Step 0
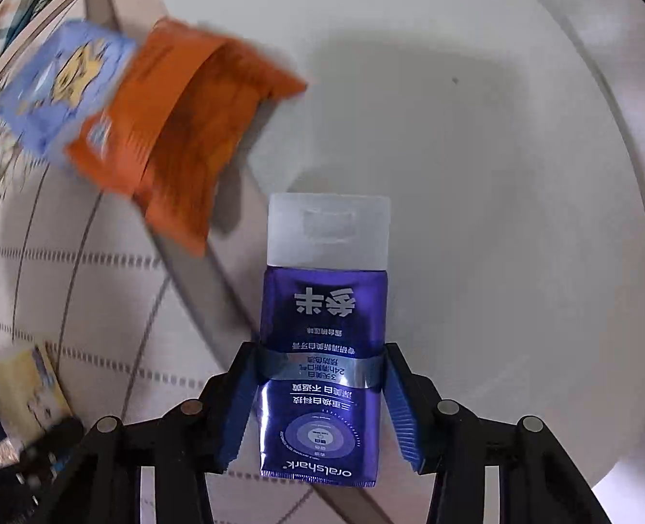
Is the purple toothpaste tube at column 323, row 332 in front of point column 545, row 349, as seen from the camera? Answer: yes
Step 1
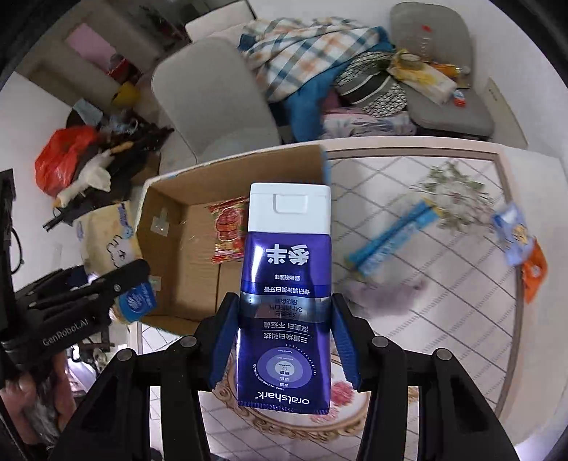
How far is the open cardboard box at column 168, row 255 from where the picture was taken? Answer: 40.6 cm
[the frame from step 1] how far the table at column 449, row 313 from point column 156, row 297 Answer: 50.9 cm
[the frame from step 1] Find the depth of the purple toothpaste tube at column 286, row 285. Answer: 10.7 cm
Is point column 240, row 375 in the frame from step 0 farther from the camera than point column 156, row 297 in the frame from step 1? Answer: no
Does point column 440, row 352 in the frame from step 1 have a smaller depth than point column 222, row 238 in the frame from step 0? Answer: yes
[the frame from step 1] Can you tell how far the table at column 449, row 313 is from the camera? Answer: 25.2 cm
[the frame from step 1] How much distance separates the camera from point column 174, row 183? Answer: 35.9 cm
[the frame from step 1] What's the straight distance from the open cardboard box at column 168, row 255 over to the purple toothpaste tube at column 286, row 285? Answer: 37.9 cm
